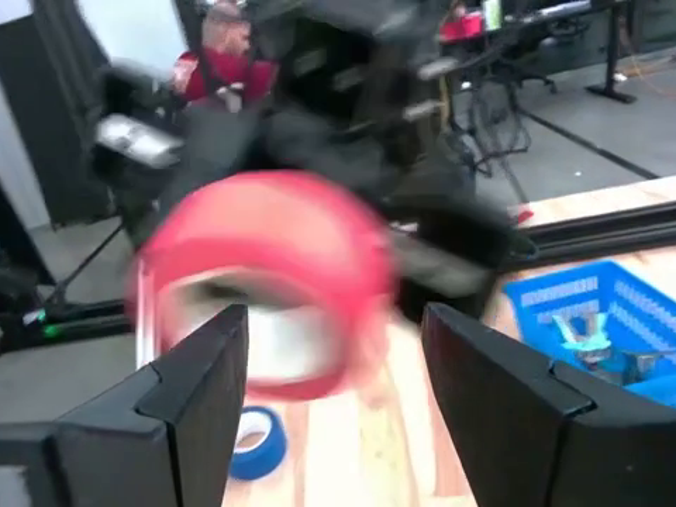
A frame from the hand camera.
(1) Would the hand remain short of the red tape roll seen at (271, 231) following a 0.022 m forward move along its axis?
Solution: No.
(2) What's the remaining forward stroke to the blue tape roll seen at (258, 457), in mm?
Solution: About 191 mm, forward only.
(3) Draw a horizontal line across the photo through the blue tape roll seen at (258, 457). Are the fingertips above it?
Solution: Yes.
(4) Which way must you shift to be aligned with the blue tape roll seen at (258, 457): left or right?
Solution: Confirmed: left.
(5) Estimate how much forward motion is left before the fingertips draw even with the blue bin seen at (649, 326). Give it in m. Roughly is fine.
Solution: That'd be 0.25 m.
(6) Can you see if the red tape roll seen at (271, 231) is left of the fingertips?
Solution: Yes.
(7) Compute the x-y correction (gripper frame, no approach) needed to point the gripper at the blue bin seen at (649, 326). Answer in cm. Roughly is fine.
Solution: In the gripper's own frame, pointing the fingers straight at the blue bin seen at (649, 326) calls for a shift of 29 cm to the right and 14 cm down.
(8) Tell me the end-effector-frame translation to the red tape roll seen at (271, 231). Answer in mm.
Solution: The hand-frame displacement from the fingertips to the red tape roll seen at (271, 231) is 18 mm to the left, 21 mm up and 11 mm forward.
